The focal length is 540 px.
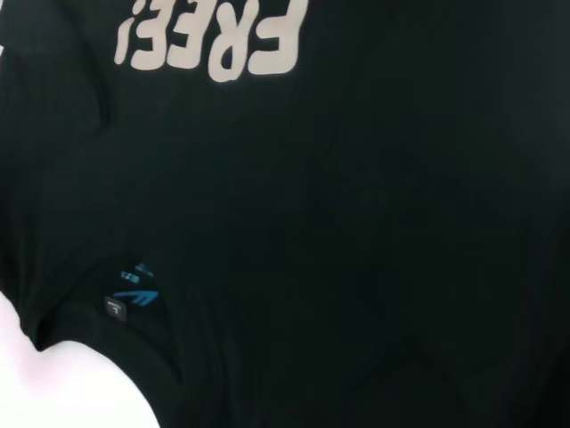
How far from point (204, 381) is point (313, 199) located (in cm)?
11.2

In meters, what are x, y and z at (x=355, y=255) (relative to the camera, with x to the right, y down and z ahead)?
(0.029, 0.018, 0.242)

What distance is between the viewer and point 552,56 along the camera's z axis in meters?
0.205

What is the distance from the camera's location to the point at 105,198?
0.371 meters

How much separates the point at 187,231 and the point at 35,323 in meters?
0.155

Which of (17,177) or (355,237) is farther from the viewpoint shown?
(17,177)

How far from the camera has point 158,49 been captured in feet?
1.199

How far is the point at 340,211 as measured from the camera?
25.1 cm

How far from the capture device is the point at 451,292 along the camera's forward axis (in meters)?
0.213

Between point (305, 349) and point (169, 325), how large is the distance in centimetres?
9.5

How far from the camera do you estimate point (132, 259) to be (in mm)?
341

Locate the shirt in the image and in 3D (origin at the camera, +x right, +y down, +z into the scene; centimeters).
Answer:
(357, 224), at (3.1, 0.4, 24.5)

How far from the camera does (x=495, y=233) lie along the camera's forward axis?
207 mm

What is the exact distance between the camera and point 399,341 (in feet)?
0.730

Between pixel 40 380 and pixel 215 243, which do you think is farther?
pixel 40 380

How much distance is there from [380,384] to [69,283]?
0.244m

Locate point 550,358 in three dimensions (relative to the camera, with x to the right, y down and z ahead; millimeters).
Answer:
(90, 49, 188)

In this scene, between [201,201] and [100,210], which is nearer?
[201,201]
